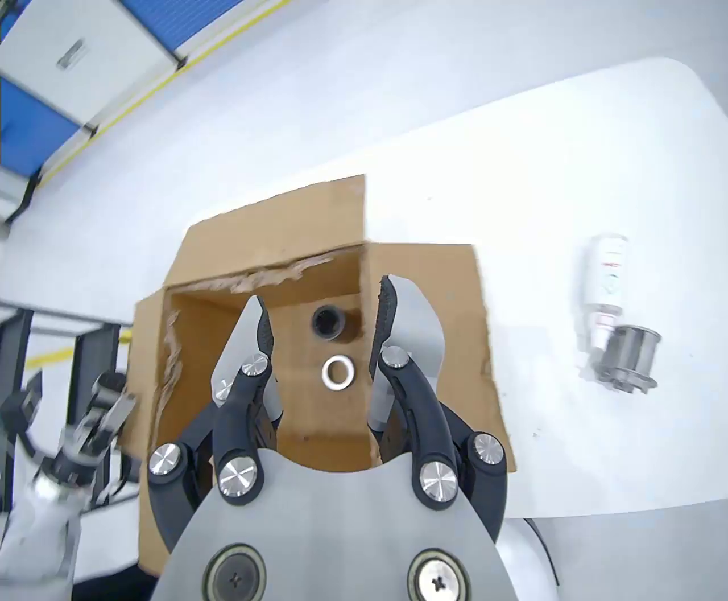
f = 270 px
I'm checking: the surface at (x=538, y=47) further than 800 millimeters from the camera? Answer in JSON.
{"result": true}

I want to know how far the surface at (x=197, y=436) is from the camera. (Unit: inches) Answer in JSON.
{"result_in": 3.0}

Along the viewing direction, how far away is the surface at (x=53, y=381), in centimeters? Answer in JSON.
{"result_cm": 188.6}

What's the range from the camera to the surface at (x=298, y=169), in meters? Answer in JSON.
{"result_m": 1.488}

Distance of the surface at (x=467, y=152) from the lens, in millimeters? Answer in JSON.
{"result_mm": 439}

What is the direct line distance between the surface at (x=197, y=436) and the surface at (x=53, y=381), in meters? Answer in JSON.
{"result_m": 2.860}

